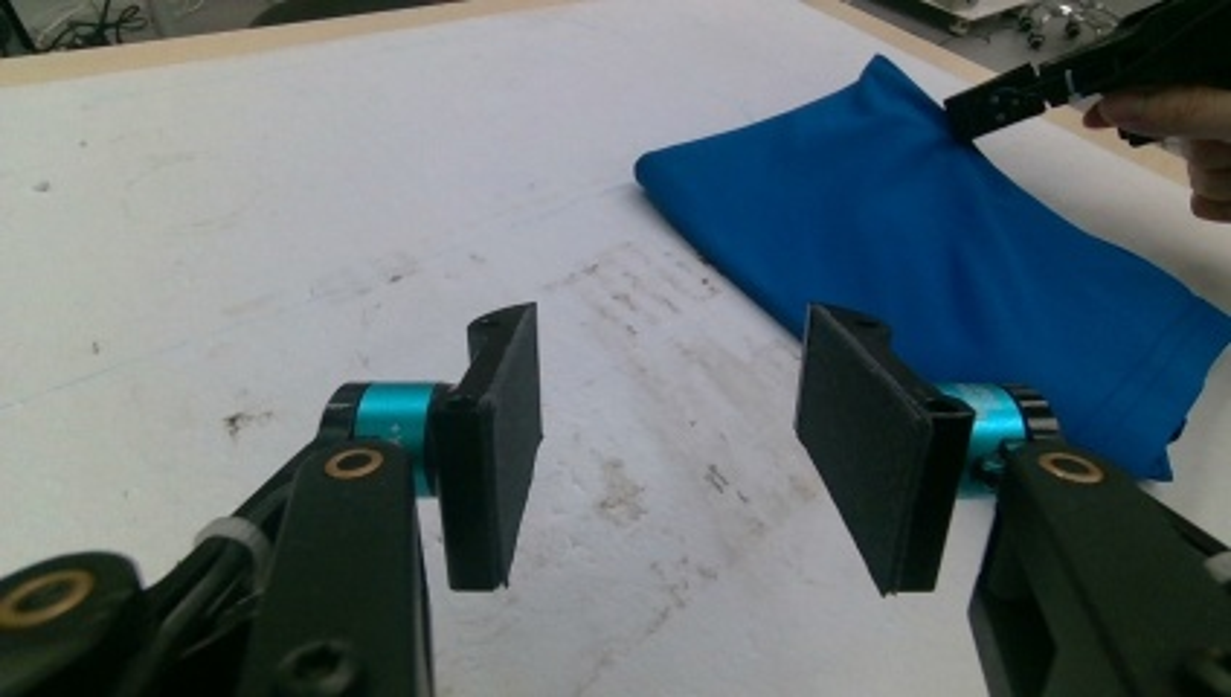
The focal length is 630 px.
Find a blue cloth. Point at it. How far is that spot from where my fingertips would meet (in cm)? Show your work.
Where the fingertips would meet: pixel (671, 359), depth ≈ 11.2 cm
Blue cloth: pixel (945, 262), depth ≈ 27.7 cm
Ahead = object depth - fingertip depth = 27.7 - 11.2 = 16.5 cm
Right of the fingertips ≈ 13.6 cm
Down from the fingertips ≈ -4.0 cm
Total distance = √(ahead² + right² + down²) = √(16.5² + 13.6² + (-4.0)²) = 21.8 cm
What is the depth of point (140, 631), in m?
0.055
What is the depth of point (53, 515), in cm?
16.2
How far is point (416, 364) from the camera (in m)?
0.211
